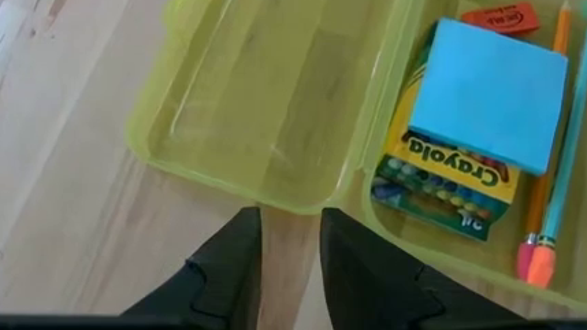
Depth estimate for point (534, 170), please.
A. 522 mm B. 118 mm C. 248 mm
C.

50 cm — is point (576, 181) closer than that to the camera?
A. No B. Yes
B.

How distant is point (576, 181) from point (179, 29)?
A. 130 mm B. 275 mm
B.

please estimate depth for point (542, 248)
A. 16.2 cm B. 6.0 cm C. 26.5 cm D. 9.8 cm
C.

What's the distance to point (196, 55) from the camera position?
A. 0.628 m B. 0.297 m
B.

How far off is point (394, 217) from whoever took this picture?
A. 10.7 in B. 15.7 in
A.

